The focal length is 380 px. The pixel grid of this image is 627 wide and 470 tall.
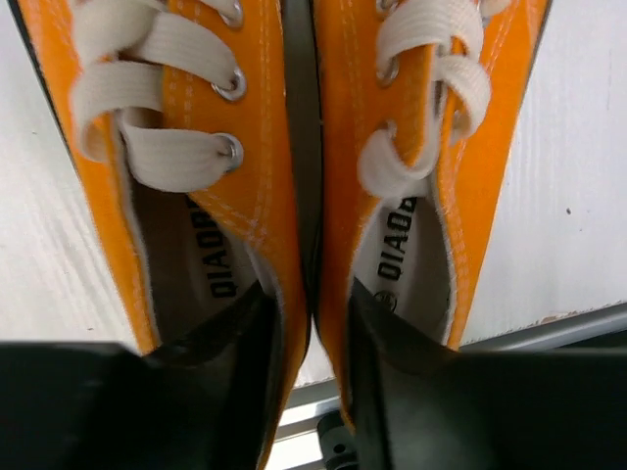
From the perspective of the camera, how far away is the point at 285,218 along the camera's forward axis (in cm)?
11.0

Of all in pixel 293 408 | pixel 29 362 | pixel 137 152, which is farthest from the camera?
pixel 293 408

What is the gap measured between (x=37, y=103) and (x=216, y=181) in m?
0.103

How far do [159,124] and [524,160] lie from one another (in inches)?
6.30

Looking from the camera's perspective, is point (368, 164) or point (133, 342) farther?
point (133, 342)

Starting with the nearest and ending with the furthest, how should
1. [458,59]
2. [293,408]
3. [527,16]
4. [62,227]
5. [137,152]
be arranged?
[137,152] → [458,59] → [527,16] → [62,227] → [293,408]

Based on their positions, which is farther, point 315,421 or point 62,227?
point 315,421

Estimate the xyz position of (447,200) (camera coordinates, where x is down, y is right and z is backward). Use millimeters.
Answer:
(-10, 39, -113)

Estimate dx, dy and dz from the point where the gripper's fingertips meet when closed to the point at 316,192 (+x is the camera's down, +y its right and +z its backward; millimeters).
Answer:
(-36, 4, -15)

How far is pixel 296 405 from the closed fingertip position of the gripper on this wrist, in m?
0.084

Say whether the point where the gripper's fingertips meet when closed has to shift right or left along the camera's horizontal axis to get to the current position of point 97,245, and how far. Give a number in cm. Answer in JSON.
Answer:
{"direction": "left", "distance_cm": 8.8}

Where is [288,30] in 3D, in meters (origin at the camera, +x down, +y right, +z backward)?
(-0.076, -0.010, -0.142)

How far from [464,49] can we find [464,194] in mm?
41

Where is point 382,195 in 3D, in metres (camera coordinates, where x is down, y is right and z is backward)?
(-0.011, 0.019, -0.105)

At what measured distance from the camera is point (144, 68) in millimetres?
78

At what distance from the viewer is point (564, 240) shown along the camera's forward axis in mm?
191

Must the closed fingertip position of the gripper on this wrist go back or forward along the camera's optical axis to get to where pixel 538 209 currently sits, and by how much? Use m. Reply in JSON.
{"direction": "forward", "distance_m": 0.034}

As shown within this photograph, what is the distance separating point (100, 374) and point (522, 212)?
192 mm

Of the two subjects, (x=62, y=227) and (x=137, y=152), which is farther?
(x=62, y=227)

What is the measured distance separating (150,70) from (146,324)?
0.076 meters

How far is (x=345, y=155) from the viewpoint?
4.70 inches

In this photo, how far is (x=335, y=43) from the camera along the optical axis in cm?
11.7

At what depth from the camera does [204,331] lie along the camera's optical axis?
0.290ft

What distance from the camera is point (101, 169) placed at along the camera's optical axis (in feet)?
0.282

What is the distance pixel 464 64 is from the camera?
9.9 cm

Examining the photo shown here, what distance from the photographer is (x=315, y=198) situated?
0.165m
